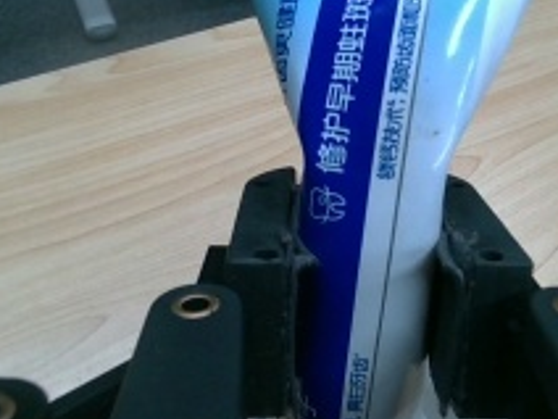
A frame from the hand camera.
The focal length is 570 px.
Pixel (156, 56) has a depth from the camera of 37.1 cm.
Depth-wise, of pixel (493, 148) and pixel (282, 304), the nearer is pixel (282, 304).
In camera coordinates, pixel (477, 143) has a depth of 34.6 cm.
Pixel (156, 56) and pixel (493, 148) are 22.2 cm apart.
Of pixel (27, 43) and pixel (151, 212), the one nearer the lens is pixel (151, 212).
